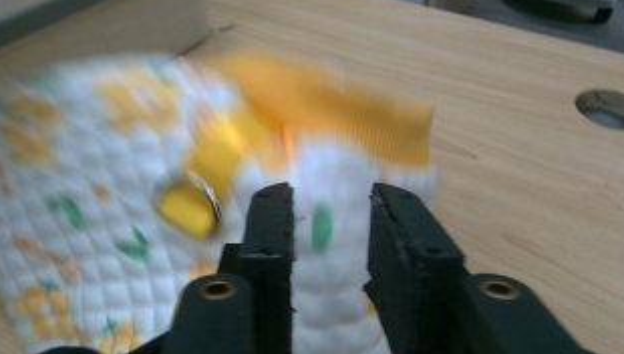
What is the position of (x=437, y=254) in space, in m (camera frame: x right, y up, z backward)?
(0.020, -0.013, -0.072)

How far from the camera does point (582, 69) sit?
1.172 ft

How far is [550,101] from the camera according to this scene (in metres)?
0.328

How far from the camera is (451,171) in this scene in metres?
0.279

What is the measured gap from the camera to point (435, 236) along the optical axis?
77mm

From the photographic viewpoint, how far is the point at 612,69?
35.6 cm

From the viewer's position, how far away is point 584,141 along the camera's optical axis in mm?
297

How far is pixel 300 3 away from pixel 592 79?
0.897 feet

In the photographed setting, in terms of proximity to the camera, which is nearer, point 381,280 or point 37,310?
point 381,280

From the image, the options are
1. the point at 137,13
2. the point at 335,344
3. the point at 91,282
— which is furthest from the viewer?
the point at 137,13

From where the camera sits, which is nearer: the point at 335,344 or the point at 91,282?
the point at 335,344

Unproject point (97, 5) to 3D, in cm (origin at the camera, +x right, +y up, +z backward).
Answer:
(-14.8, 11.9, -29.9)

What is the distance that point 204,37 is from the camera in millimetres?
402

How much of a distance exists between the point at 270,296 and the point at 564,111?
1.033 ft

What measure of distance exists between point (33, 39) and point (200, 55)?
140mm

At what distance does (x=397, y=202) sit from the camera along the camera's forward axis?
0.091 metres

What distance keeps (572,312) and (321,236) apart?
0.517 feet
